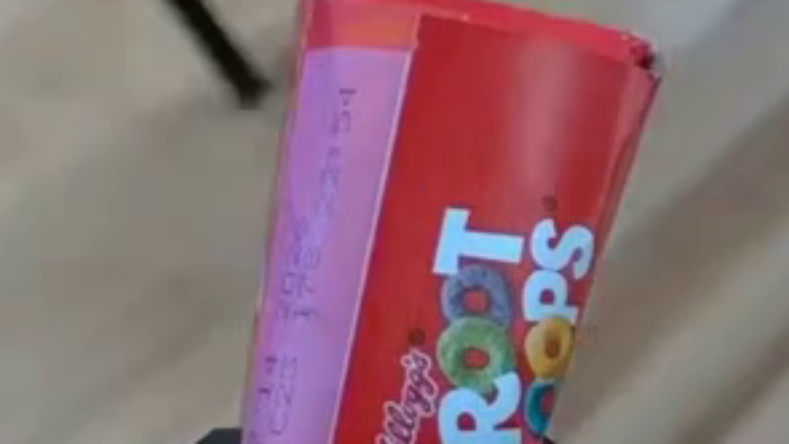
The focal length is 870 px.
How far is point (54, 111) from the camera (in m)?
0.266
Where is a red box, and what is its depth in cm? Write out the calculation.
Position in the image: (472, 100)
Edge pixels: (259, 301), (565, 368)
Span in pixels = √((565 - 259)² + (368 - 301)²) = 313 px
Actual span ≈ 3.1 cm
Depth = focal length · actual span / span in pixels = 870 · 3.1 / 313 = 8.6 cm
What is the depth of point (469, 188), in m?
0.081
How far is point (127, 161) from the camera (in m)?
0.271
